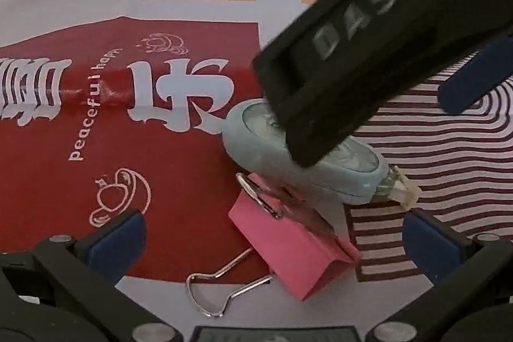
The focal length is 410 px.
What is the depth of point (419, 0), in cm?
7.4
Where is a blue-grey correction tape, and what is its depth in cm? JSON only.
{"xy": [354, 173], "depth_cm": 18.1}
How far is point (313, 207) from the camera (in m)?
0.18
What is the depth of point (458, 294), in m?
0.07
